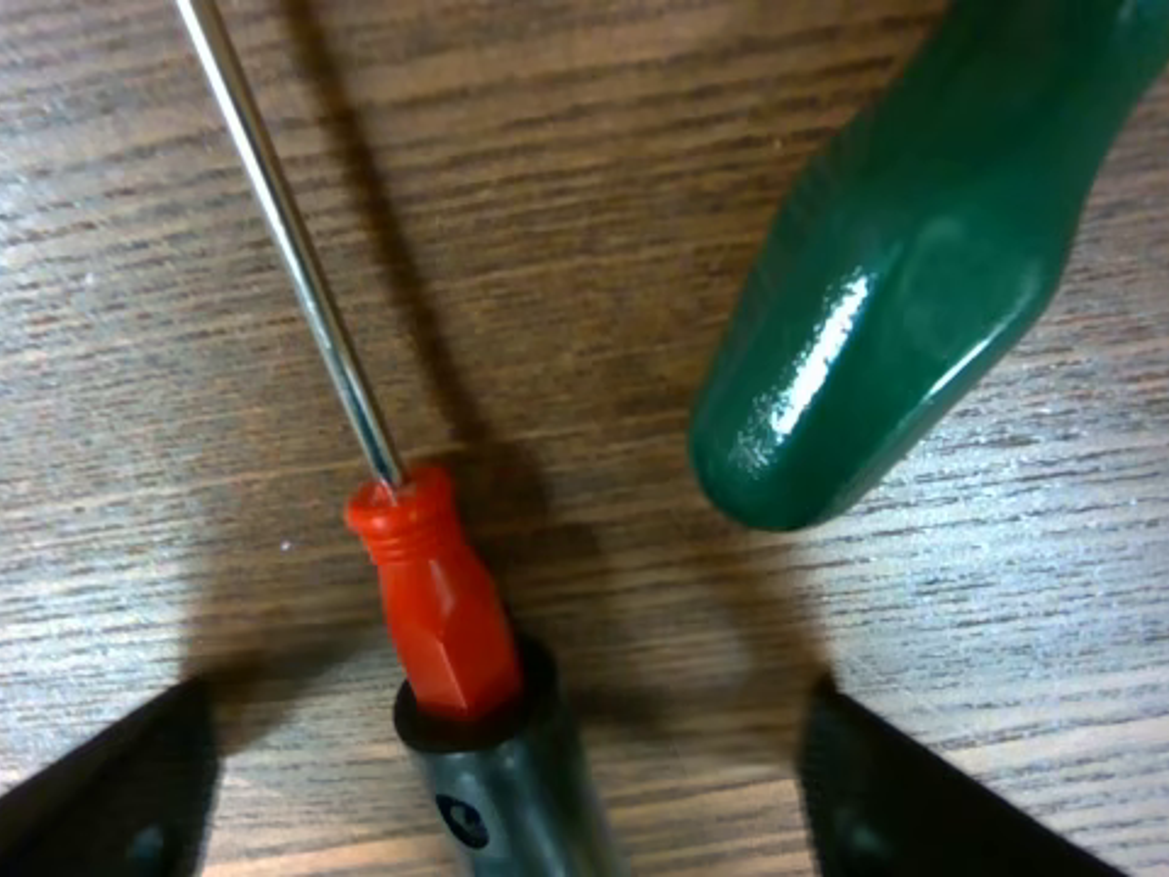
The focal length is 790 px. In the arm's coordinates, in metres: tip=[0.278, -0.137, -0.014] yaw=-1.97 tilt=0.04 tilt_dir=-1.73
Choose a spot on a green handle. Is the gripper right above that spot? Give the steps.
Green handle: at (912, 259)
Going straight down, the gripper lands at: (504, 726)
Offset right in the image ≈ 0.028 m
Offset up in the image ≈ 0.060 m
Image right, in the arm's axes = (cos(yaw), sin(yaw)) = (cos(-1.97), sin(-1.97)) = (-0.389, -0.921)
Image up, in the arm's axes = (-sin(yaw), cos(yaw)) = (0.921, -0.389)
Move = offset right × image right + offset up × image up = 0.028 × (-0.389, -0.921) + 0.060 × (0.921, -0.389) = (0.044, -0.049) m
Goal = tip + move = (0.278, -0.137) + (0.044, -0.049) = (0.322, -0.186) m
Length of the move = √(0.044² + (-0.049)²) = 0.066 m
Lined up (within 0.02 m)? 0.066 ≥ 0.02, so no
